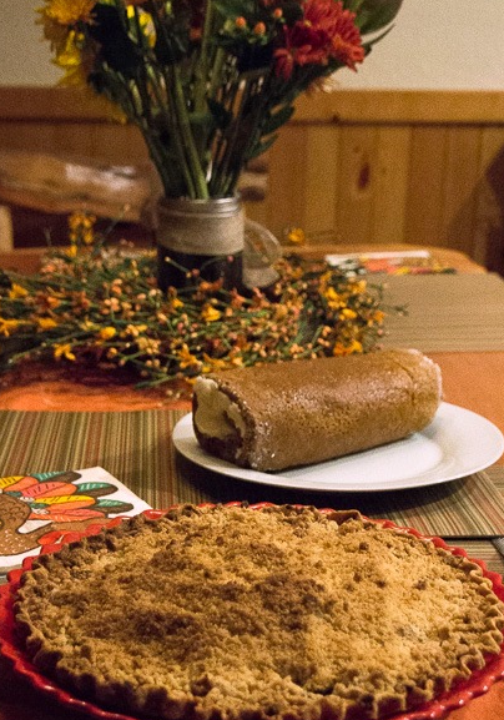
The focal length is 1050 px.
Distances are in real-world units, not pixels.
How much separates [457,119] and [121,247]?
164 centimetres

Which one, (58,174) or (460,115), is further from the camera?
(460,115)

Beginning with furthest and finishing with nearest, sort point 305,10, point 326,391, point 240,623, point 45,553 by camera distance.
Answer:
point 305,10 > point 326,391 > point 45,553 > point 240,623

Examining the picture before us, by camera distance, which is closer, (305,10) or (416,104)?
(305,10)

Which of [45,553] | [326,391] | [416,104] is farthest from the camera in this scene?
[416,104]

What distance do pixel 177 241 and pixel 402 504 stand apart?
614mm

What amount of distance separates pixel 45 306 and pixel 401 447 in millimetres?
583

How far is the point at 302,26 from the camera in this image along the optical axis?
1.36 m

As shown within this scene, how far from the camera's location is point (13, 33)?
10.1 feet

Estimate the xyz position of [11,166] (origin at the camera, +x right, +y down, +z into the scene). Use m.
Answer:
(-0.53, -0.43, 2.34)

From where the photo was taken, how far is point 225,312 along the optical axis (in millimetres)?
1423

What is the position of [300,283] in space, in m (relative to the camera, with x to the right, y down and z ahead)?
(0.07, -0.12, 1.62)

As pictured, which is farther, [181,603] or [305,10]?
[305,10]

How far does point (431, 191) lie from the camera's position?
3.43 meters

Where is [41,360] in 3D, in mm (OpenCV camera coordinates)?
(-293, 0, 1457)

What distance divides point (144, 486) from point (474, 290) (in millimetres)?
1055

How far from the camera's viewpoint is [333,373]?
1073mm

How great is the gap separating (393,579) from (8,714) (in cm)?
26

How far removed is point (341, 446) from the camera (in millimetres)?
1048

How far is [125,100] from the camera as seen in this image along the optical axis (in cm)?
147

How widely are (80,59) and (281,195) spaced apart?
195 centimetres

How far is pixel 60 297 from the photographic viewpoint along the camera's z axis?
145cm

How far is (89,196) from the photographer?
7.74ft
